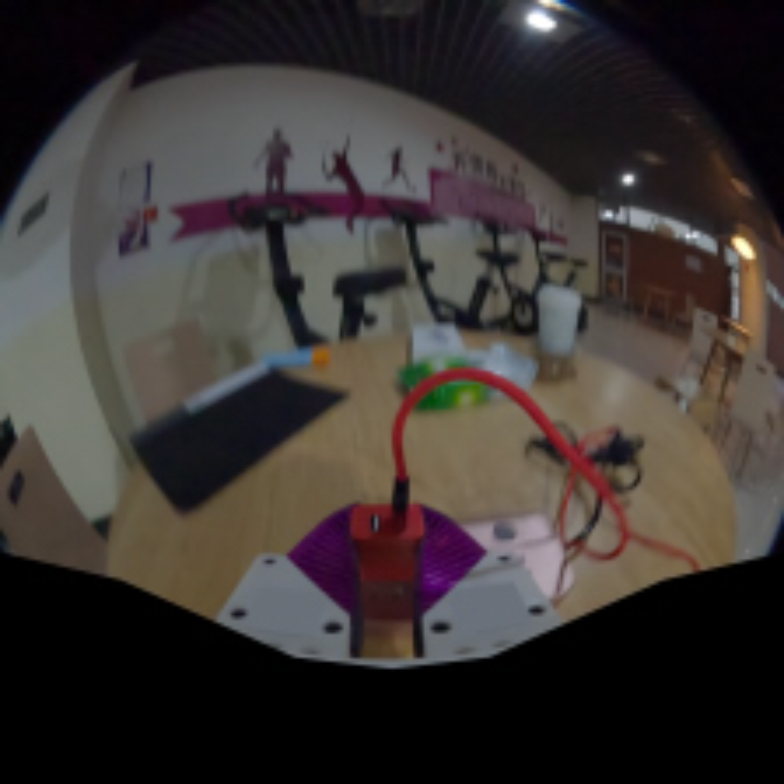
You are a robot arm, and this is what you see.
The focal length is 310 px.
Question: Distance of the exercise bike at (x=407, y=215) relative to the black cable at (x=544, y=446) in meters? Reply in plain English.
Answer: Somewhere around 2.044 metres.

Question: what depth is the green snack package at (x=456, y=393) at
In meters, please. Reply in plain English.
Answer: I'd say 0.425 metres.

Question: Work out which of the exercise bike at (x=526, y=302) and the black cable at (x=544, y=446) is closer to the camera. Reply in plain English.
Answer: The black cable is closer.

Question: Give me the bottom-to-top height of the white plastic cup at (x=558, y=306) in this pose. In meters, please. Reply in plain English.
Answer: It stands 0.150 metres high.

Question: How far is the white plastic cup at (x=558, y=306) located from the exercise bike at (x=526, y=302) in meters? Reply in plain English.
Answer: They're about 2.687 metres apart.

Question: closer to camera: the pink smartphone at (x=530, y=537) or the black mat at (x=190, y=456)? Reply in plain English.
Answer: I'd say the pink smartphone.

